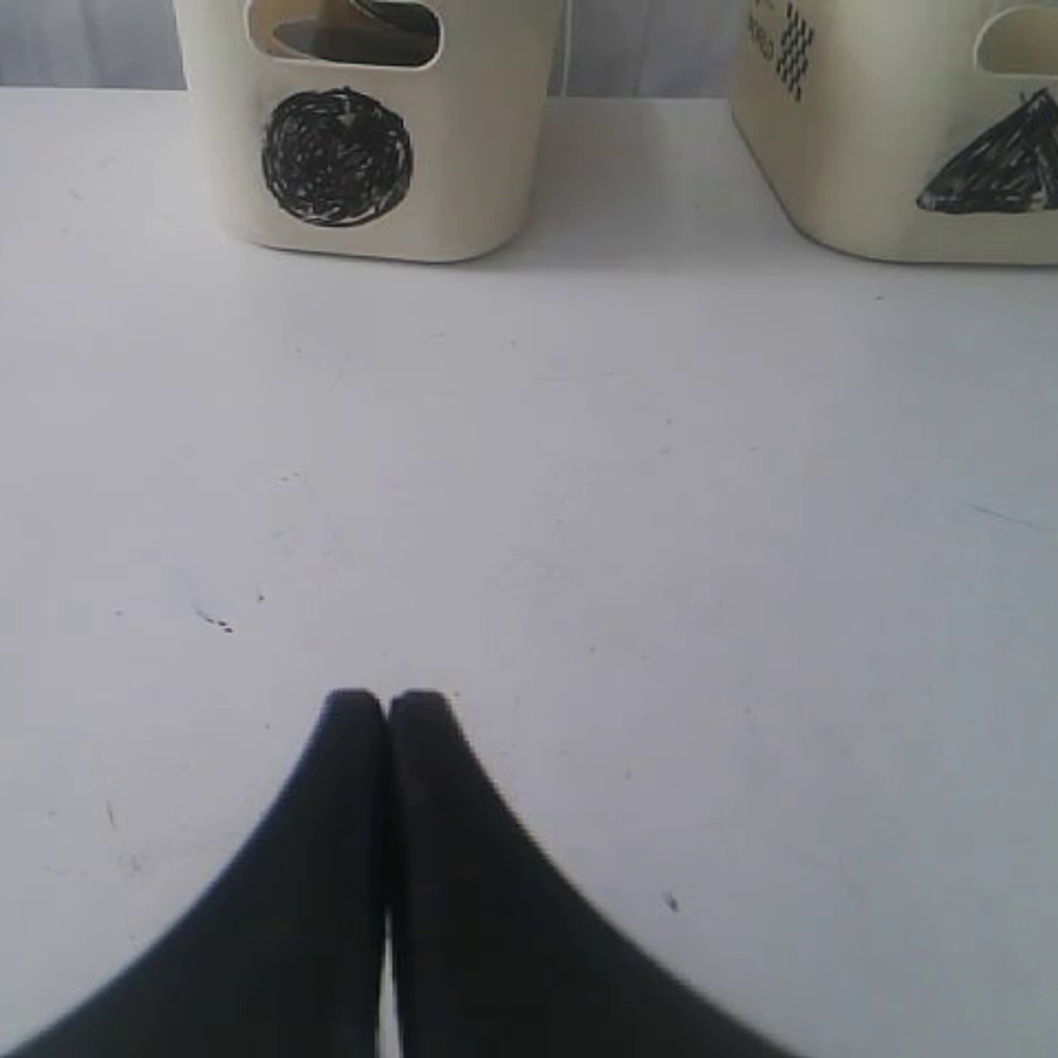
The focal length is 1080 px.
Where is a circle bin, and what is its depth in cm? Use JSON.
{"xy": [371, 126], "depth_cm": 45.2}
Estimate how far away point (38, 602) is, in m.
0.333
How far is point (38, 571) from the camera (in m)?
0.344
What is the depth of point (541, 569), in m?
0.350
